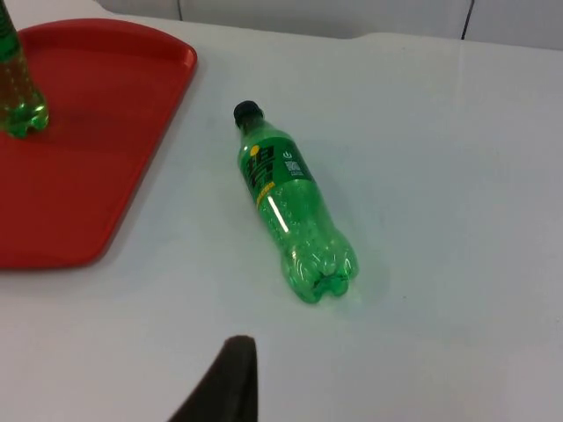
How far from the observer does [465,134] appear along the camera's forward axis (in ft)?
1.972

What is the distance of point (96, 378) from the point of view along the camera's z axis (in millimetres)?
422

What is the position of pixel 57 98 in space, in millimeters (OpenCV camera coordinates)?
(-265, -153, 644)

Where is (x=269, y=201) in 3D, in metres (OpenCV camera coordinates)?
(-0.010, -0.022, 0.473)

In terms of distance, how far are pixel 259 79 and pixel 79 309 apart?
1.183ft

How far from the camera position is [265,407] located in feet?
1.333

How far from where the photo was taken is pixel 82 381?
0.420 metres

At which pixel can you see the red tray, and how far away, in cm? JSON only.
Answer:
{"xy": [98, 159], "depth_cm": 57.5}

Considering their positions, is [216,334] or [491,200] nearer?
[216,334]

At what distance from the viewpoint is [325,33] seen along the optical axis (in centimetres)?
75.3

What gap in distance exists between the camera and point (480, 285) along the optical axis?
47.5 centimetres

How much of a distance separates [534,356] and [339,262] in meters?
0.170

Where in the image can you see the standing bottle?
[12, 88]

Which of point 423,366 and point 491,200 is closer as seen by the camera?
point 423,366

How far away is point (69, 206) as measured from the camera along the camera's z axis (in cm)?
53.2

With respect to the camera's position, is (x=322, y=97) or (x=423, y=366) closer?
(x=423, y=366)

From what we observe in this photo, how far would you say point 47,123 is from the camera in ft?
2.005

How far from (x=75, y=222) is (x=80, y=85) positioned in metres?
0.225

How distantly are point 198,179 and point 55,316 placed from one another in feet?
0.631
